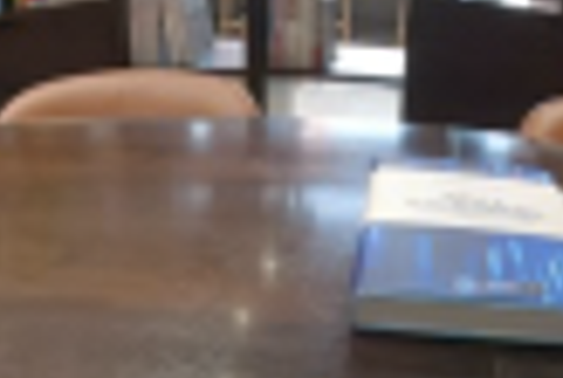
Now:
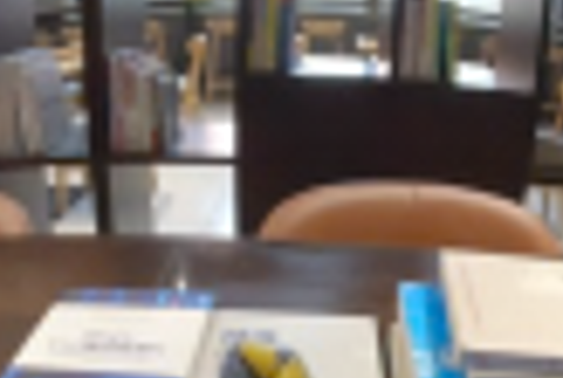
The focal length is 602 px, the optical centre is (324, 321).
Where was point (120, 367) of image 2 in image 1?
[511, 227]
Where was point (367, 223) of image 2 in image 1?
out of view
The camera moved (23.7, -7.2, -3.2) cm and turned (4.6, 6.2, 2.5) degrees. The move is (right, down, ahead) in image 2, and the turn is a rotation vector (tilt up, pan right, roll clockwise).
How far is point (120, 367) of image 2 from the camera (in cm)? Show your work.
In image 1: (511, 227)
Lens distortion: too large to triangulate
Depth by eye ≈ 44.4 cm
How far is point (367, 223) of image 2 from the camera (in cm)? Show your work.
In image 1: out of view, so can't triangulate
Depth by eye ≈ 78.6 cm
